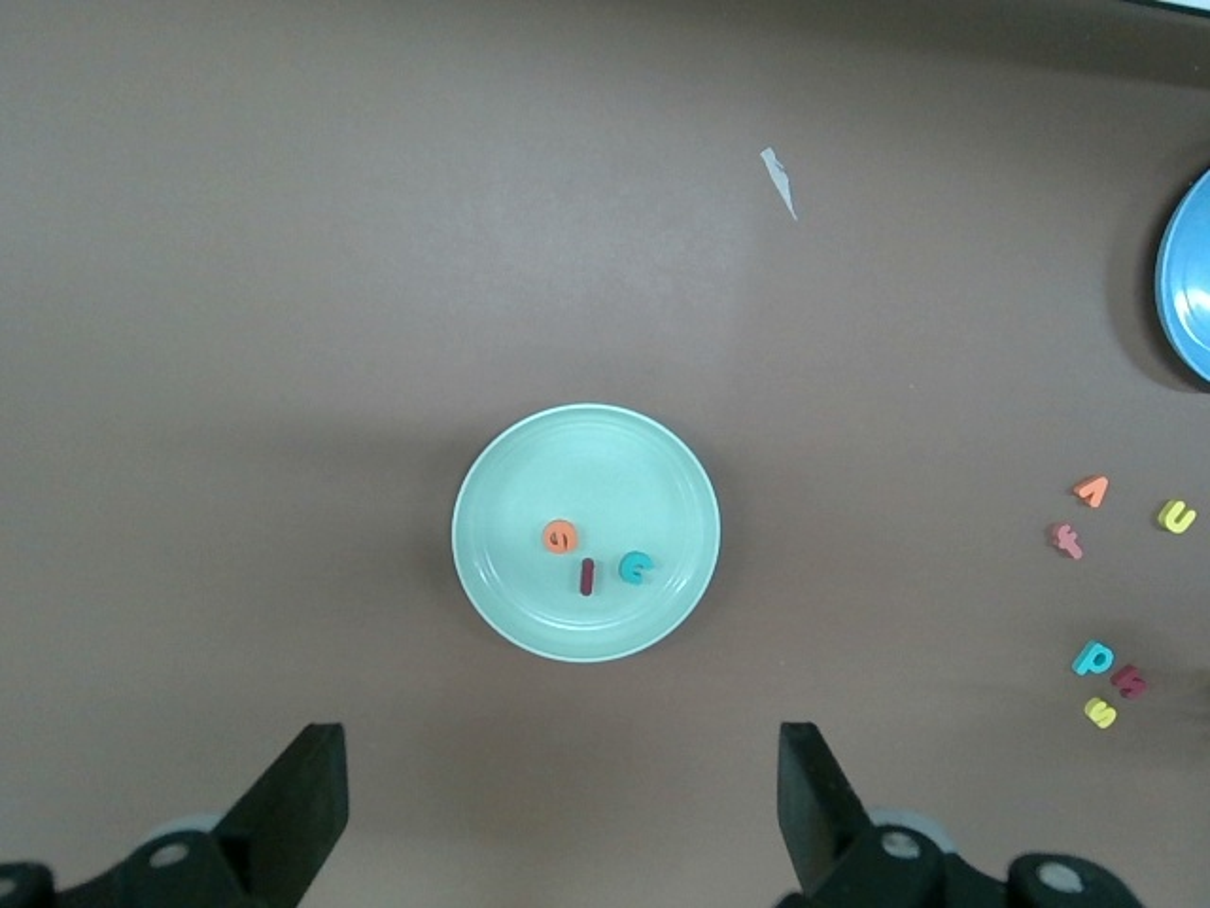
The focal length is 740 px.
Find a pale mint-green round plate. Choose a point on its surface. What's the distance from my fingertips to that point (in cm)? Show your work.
Where the fingertips would meet: at (564, 739), depth ≈ 16.4 cm
Pale mint-green round plate: at (602, 468), depth ≈ 55.4 cm
Ahead = object depth - fingertip depth = 55.4 - 16.4 = 39.0 cm
Right of the fingertips ≈ 0.4 cm
Down from the fingertips ≈ -5.8 cm
Straight-line distance = √(ahead² + right² + down²) = √(39.0² + 0.4² + (-5.8)²) = 39.4 cm
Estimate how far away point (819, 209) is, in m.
0.54
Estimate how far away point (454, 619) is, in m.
0.57
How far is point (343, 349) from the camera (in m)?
0.53
